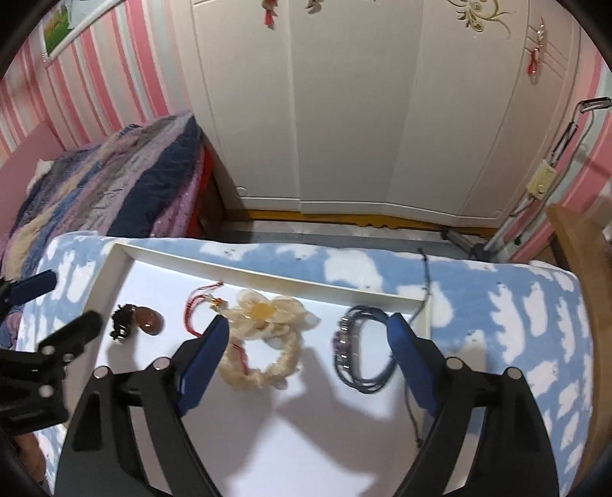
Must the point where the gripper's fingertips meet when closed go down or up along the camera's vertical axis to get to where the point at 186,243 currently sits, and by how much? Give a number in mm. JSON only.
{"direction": "up", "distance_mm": 46}

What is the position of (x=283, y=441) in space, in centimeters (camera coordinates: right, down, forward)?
(-2.0, 15.9, 14.9)

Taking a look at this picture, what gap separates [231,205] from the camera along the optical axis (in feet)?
4.540

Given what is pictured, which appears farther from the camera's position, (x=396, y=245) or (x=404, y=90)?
(x=396, y=245)

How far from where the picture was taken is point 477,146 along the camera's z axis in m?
0.841

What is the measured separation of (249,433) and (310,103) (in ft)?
3.478

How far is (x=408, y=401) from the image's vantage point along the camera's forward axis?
163mm

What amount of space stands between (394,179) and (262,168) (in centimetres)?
68.7

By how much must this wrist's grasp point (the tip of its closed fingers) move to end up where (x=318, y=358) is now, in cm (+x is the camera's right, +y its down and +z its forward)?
(0.9, 5.6, 6.0)

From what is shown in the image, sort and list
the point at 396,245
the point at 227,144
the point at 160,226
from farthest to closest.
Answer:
the point at 396,245 → the point at 227,144 → the point at 160,226

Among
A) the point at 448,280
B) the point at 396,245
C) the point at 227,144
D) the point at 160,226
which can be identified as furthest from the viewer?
the point at 396,245

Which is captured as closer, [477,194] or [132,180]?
[132,180]

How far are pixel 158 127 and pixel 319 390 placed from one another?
1.444 meters

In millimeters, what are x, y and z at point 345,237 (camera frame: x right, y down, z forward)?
(221, -80, 1334)

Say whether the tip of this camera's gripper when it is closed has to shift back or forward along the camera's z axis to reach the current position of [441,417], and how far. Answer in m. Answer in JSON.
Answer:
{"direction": "back", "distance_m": 0.080}

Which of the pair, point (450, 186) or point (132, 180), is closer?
point (132, 180)

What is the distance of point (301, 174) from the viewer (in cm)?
116.1

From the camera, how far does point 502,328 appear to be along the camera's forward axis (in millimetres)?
187

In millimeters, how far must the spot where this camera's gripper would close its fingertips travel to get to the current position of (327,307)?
89

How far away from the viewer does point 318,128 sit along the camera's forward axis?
0.951 m

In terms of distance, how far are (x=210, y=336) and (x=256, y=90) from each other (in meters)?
1.049

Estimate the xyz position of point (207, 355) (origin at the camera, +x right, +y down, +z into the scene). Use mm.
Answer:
(-41, 43, 84)

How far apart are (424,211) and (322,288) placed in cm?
124.5

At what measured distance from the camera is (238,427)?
0.155 m

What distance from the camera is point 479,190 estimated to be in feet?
3.386

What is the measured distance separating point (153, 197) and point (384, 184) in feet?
3.479

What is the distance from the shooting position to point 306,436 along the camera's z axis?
152mm
